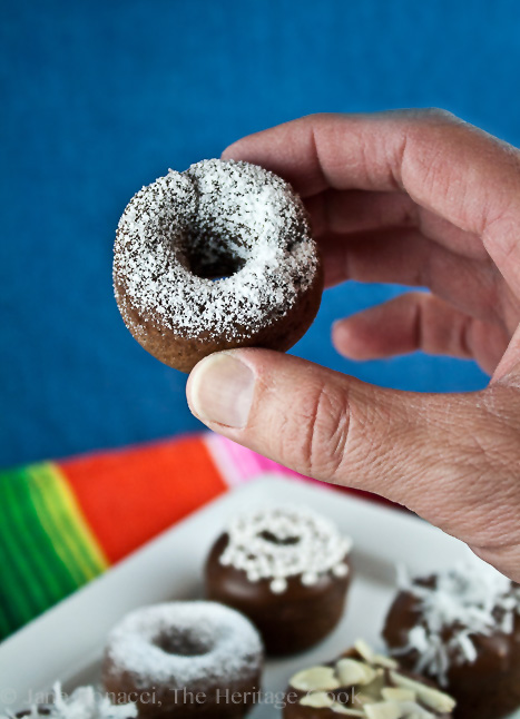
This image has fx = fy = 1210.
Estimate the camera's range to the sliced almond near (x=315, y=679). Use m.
0.343m
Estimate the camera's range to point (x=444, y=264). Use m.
0.376m
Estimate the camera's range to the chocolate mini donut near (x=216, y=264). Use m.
0.311m
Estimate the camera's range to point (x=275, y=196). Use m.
0.296m
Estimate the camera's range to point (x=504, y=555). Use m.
0.283m
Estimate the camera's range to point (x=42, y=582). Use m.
0.408m
